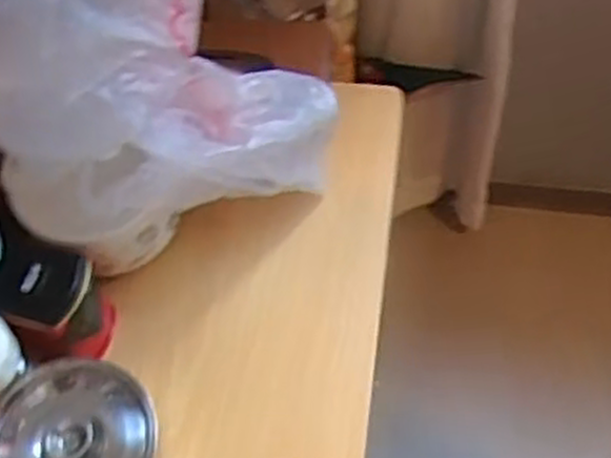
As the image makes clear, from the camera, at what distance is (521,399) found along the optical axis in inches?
47.96

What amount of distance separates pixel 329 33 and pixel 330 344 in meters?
0.326

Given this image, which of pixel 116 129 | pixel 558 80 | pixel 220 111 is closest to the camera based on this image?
pixel 116 129

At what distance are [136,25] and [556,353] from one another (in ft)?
2.902

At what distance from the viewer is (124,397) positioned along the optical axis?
62.1 centimetres

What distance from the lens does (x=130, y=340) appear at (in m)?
0.696

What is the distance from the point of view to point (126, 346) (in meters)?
0.694

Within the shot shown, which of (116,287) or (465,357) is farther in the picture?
(465,357)

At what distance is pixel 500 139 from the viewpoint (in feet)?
3.812

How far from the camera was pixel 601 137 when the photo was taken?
115.2 cm

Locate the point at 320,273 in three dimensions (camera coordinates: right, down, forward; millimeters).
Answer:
(13, 41, 763)

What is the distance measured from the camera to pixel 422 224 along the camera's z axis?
4.185ft

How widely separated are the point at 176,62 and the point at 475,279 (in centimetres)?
77.3

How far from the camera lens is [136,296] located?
28.01 inches

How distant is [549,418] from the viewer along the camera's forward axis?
1201mm

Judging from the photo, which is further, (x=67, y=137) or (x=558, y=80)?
(x=558, y=80)

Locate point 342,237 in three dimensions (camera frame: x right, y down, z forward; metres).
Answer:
(0.033, 0.009, 0.773)

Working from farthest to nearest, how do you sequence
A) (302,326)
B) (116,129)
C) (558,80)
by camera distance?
(558,80)
(302,326)
(116,129)

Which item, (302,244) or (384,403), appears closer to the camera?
(302,244)

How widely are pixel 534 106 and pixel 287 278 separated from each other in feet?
1.644

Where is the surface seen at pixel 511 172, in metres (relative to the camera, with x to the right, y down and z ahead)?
(0.296, -0.079, 1.231)

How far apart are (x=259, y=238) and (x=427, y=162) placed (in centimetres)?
51.0

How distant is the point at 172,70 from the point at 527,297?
816 millimetres
